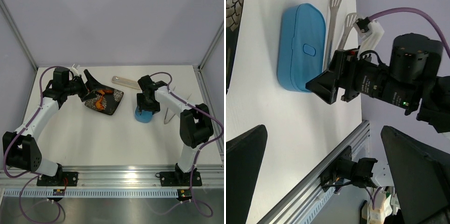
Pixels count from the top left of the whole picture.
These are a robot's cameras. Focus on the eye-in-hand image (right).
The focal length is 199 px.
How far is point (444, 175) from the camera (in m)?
0.07
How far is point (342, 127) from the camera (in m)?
0.71
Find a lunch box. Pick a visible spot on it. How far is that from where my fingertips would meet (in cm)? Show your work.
Where the fingertips would meet: pixel (325, 129), depth: about 14.9 cm
Lunch box: pixel (301, 46), depth: about 41.4 cm
Forward = object depth - fingertip depth = 41.4 - 14.9 = 26.5 cm
Right of the fingertips: about -5.2 cm
Down from the fingertips: about -14.1 cm
Total distance = sqrt(forward^2 + right^2 + down^2) = sqrt(26.5^2 + (-5.2)^2 + (-14.1)^2) = 30.5 cm
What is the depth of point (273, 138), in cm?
43.1
